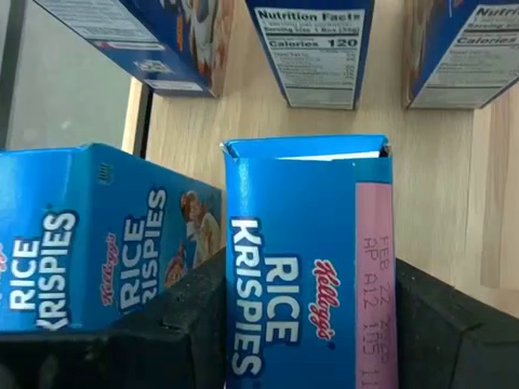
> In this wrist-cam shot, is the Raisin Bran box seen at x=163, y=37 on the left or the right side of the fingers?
left
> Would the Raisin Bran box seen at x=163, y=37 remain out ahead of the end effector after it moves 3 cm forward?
yes
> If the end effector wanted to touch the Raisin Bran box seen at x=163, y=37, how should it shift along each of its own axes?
left by 5.5 cm, up by 6.9 cm, forward by 6.6 cm
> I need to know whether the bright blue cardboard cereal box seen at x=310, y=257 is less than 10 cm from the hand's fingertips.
yes
